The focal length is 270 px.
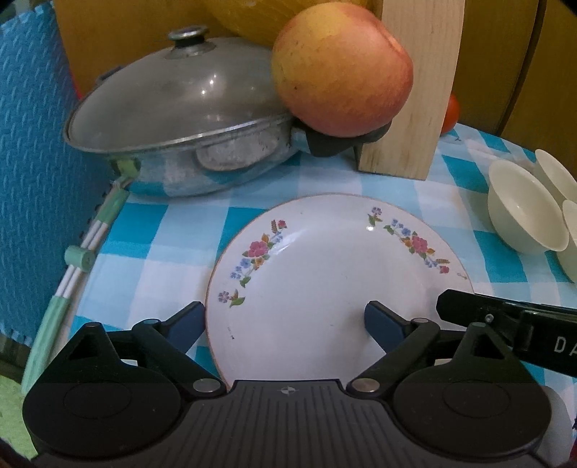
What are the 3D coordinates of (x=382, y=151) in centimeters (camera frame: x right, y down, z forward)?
(8.5, -8.2, 22.0)

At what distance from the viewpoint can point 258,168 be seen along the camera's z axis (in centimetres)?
19.5

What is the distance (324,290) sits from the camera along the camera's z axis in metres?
0.163

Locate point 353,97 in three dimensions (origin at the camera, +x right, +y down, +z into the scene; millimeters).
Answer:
(31, -68, 109)

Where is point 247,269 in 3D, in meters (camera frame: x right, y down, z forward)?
(-0.024, 0.016, 0.163)

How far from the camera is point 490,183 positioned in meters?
0.185

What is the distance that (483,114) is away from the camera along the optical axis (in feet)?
0.997

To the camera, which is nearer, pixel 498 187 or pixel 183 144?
pixel 183 144

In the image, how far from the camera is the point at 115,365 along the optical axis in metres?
0.060

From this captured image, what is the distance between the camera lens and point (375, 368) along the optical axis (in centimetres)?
6.9

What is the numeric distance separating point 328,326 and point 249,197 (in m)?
0.124

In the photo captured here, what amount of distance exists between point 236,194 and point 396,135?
148 millimetres

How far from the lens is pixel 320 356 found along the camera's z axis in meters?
0.139

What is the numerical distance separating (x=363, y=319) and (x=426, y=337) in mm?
69

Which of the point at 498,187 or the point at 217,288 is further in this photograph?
the point at 498,187

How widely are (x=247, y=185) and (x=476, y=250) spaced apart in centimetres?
21.2

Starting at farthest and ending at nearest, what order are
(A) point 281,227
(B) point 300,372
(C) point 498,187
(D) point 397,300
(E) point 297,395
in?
1. (C) point 498,187
2. (A) point 281,227
3. (D) point 397,300
4. (B) point 300,372
5. (E) point 297,395

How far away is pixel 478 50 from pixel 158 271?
459mm

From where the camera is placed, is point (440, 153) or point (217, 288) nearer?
point (217, 288)

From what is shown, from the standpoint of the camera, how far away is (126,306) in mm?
163

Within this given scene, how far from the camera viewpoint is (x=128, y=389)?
52 mm

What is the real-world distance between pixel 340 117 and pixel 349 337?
12.0 cm

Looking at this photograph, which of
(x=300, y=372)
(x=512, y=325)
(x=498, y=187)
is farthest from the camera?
(x=498, y=187)
